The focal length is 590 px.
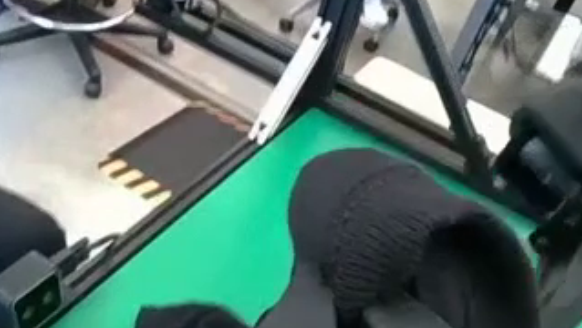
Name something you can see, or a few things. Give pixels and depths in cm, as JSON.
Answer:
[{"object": "garment", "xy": [398, 230], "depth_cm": 9.6}]

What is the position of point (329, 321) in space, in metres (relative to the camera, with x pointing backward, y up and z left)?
(-0.078, -0.021, -0.005)

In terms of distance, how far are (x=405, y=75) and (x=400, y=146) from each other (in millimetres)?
177

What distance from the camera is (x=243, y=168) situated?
0.62 metres

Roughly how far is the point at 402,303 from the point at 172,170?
5.995 ft

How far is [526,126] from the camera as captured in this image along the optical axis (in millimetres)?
261

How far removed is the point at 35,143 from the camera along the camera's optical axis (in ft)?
6.02

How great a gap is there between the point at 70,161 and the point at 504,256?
1.84 meters

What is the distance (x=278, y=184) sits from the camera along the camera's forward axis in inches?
24.06

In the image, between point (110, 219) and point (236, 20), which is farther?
point (110, 219)

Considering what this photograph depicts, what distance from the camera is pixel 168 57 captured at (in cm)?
235.9

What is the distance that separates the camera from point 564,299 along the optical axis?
243mm

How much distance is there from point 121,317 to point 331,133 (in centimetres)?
34.9

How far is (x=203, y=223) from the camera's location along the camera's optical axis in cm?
54.6

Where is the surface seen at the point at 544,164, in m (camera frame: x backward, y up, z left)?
(-0.263, -0.001, -0.111)

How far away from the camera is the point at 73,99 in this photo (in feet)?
6.68

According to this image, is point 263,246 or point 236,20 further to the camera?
point 236,20
